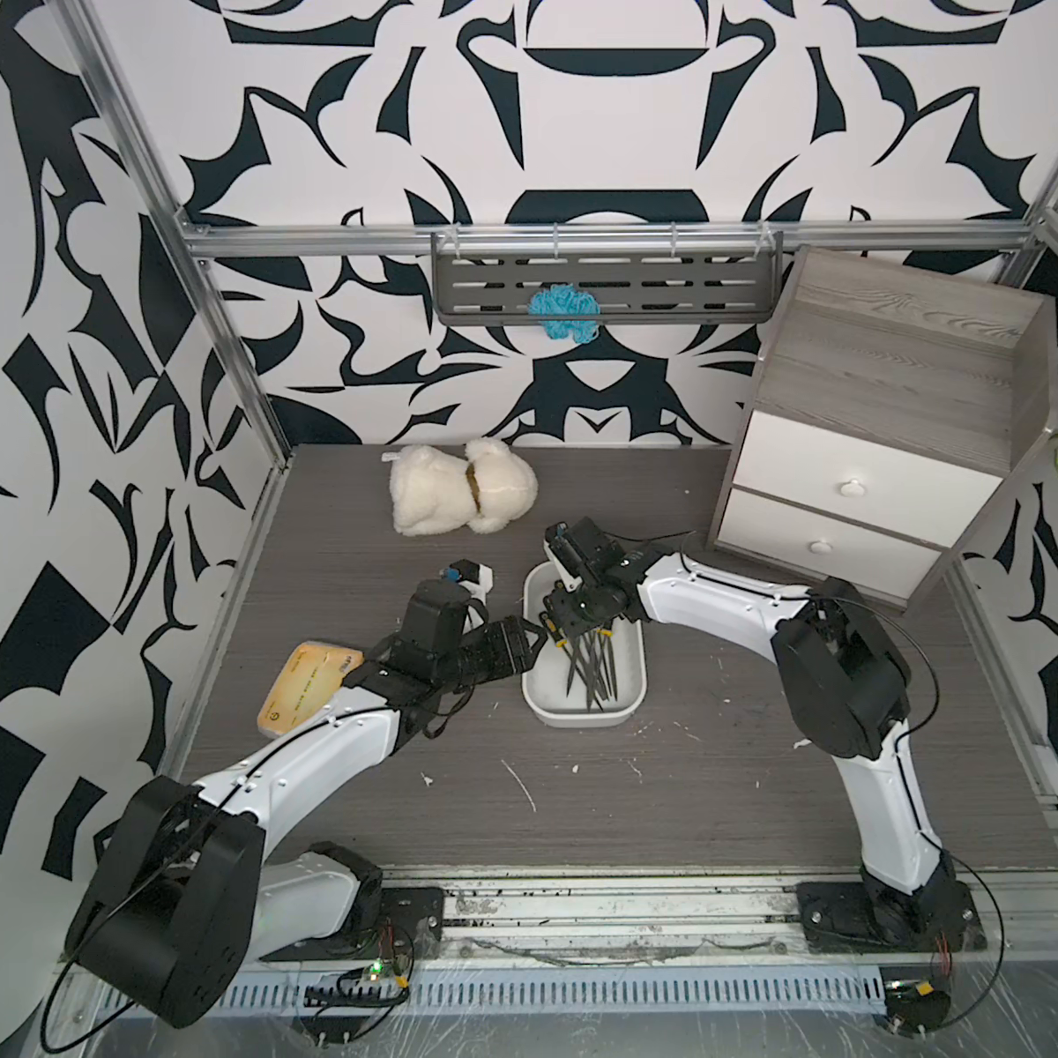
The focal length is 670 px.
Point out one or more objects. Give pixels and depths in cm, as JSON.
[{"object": "white plush toy animal", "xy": [433, 491], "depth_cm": 101.0}, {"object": "grey white drawer cabinet", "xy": [886, 413], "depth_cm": 83.2}, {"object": "teal crumpled cloth", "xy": [556, 299], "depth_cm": 92.3}, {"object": "aluminium cage frame", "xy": [196, 240], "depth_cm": 92.6}]
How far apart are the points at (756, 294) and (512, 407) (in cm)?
46.2
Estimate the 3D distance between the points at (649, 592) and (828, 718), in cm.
20.9
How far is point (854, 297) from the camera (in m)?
0.95
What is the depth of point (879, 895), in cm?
67.6
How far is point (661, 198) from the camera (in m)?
0.92
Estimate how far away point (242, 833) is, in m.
0.43
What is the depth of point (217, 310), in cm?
101.1
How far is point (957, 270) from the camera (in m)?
1.00
